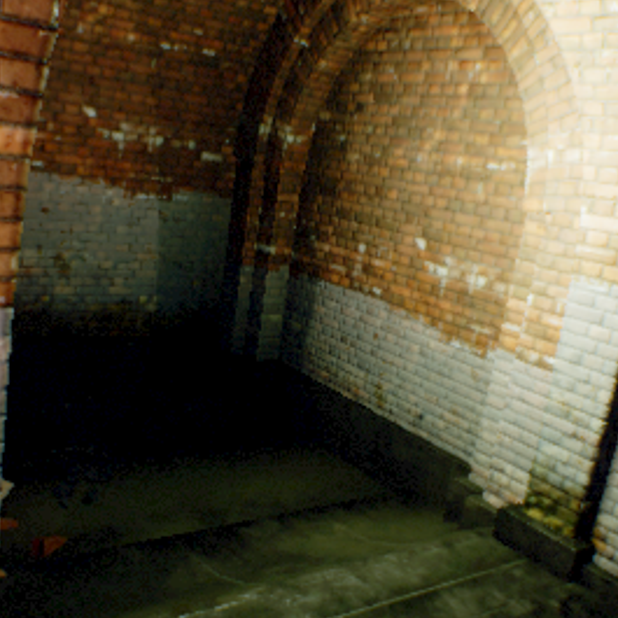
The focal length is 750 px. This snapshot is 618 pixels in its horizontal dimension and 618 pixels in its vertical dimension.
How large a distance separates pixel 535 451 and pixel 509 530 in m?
0.58

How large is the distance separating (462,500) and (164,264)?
4.16m

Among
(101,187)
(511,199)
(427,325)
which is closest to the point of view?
(511,199)

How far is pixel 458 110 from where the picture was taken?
634 cm

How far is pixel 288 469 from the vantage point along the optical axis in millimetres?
6942

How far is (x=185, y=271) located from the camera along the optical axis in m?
8.32

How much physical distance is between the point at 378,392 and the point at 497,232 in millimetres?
1969

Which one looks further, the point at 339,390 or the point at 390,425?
the point at 339,390

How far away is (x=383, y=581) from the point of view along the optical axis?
4375mm

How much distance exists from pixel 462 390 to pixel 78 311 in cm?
402

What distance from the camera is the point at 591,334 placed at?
469cm

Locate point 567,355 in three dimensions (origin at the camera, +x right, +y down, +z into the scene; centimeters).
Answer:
(164, 32, 482)

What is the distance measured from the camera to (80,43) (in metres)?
6.91

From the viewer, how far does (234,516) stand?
5.89m

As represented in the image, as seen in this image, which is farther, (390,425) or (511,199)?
(390,425)

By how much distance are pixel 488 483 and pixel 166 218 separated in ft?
14.6

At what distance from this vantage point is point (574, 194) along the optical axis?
4.91 metres

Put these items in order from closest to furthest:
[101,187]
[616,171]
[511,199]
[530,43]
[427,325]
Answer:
[616,171] → [530,43] → [511,199] → [427,325] → [101,187]

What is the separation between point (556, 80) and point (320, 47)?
289cm

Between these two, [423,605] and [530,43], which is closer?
[423,605]

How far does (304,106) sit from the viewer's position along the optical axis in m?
7.69

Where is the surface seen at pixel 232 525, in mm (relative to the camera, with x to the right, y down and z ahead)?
(-587, 1653, 5480)

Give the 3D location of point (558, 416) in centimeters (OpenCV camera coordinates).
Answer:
(161, 72, 487)
